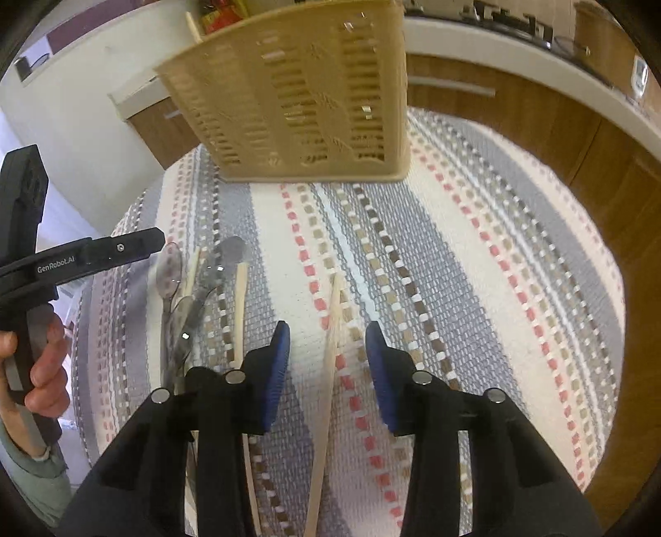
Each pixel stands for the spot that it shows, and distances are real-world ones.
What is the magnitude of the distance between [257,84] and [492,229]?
192mm

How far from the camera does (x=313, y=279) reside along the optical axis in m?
0.168

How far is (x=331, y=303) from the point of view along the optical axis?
0.157 metres

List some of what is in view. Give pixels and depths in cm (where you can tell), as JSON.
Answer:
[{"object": "striped woven cloth", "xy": [475, 255], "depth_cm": 15.2}, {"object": "clear spoon", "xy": [167, 272]}, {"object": "grey spoon", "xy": [225, 255], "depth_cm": 19.2}, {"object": "tan slotted utensil basket", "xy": [305, 98], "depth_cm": 13.8}]

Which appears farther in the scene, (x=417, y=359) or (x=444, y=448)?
(x=417, y=359)

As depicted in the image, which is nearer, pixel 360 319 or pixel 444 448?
pixel 444 448

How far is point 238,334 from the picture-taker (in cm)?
15.9

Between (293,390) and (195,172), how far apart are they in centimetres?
26.8

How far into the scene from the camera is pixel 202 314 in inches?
6.76

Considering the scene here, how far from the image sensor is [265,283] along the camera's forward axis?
6.82 inches

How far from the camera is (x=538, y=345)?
11.6 centimetres

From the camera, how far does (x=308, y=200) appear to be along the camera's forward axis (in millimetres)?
201

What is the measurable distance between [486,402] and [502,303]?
95 mm

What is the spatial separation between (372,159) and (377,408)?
0.555ft

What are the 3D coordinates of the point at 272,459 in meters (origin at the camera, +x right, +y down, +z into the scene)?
(-0.034, 0.114, 0.118)

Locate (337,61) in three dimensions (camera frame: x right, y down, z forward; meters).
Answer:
(0.005, -0.119, 0.110)

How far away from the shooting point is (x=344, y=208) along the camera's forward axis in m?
0.189

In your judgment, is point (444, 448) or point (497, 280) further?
point (497, 280)
